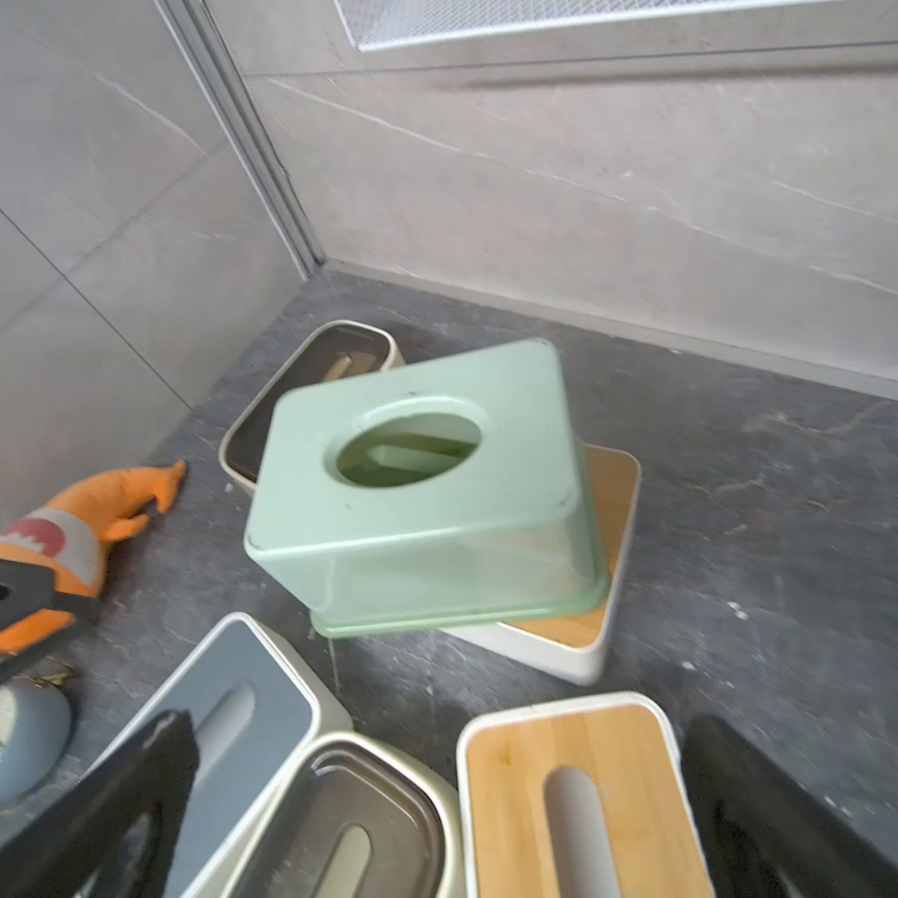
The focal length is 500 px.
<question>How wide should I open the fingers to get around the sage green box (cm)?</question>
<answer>17.4 centimeters</answer>
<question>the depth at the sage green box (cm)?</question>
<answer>23.8 centimeters</answer>
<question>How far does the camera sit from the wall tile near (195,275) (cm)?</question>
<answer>67.1 centimeters</answer>
